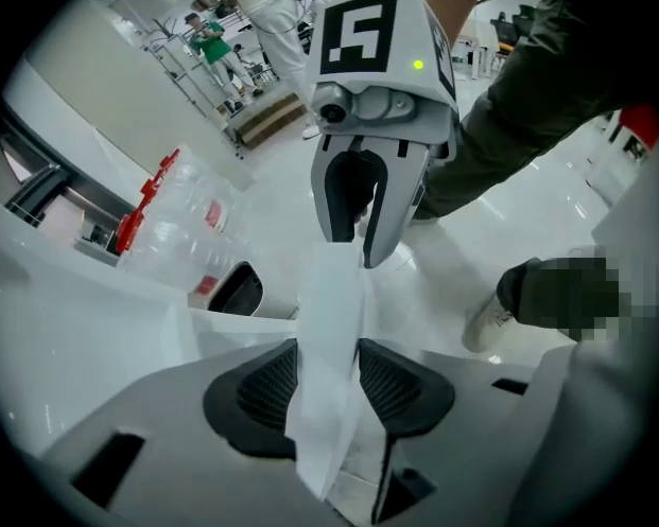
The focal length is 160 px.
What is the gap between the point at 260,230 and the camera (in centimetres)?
75.4

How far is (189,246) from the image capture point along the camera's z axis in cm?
36.4

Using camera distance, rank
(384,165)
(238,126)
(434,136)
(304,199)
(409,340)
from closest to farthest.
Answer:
(434,136)
(384,165)
(409,340)
(304,199)
(238,126)

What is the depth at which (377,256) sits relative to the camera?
0.119 meters

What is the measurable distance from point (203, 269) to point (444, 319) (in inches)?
28.02

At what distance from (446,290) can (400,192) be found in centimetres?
44.9

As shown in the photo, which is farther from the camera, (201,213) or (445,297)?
(201,213)

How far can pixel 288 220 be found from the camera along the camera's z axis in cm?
71.6

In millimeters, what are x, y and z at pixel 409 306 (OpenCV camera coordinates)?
(229, 126, 427)

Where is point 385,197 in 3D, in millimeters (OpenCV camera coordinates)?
(38, -44, 100)

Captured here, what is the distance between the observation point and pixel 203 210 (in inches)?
20.64

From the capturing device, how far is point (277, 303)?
0.436 meters

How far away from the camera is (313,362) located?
0.093 metres

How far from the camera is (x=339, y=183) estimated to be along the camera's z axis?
13.8 cm

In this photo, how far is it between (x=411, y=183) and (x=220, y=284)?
55.7 centimetres

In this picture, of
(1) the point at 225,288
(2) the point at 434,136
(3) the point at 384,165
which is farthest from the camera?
(1) the point at 225,288

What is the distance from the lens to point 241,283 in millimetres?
483

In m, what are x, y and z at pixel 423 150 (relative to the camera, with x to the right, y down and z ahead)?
(0.057, -0.068, 0.076)

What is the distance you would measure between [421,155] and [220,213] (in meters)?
0.772

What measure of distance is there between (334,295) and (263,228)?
29.62 inches

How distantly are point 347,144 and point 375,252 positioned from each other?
0.087 meters

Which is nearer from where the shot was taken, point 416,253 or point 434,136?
point 434,136

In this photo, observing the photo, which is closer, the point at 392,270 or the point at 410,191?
the point at 410,191
